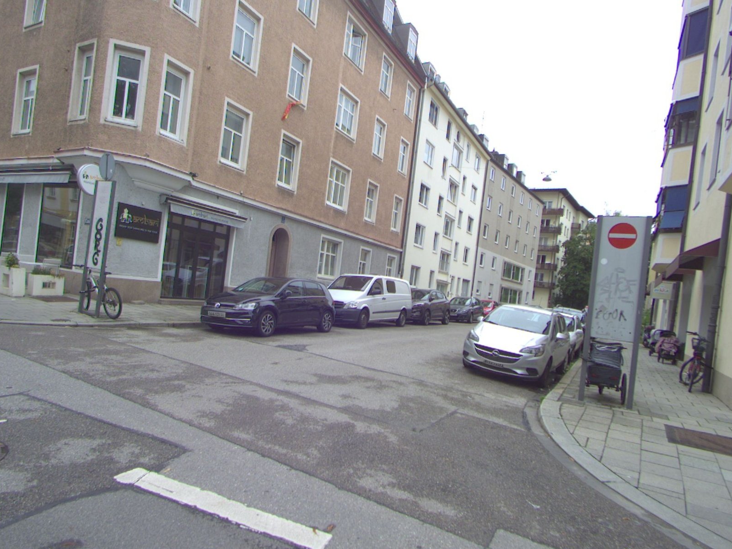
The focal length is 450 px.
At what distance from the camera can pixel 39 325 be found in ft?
27.6

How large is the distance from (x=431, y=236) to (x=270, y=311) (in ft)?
78.1

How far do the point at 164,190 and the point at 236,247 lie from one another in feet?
11.5

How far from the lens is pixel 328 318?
12.9 metres

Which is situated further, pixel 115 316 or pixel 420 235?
pixel 420 235

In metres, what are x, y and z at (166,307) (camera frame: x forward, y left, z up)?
(13.12, 5.92, -0.93)

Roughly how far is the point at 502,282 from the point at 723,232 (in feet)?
132

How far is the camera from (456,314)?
26.3 meters

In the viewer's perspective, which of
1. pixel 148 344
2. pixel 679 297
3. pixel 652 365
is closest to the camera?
pixel 148 344

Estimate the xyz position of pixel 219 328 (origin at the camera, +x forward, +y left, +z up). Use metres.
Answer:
(11.18, 3.67, -1.31)

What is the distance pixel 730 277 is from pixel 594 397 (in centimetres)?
445

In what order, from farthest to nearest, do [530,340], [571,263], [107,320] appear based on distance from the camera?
1. [571,263]
2. [107,320]
3. [530,340]

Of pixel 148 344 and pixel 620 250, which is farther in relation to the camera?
pixel 148 344

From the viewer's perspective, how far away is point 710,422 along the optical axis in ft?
22.3

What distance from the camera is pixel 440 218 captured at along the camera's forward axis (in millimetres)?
34207

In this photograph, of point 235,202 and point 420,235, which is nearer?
point 235,202

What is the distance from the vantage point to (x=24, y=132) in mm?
14682

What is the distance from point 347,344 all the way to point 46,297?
26.2ft

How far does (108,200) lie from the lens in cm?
981

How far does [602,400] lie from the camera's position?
7.49 meters

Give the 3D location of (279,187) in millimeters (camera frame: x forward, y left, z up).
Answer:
(17891, 3439, 3328)

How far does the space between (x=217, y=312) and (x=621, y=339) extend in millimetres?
7992

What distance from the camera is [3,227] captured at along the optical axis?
14.6m
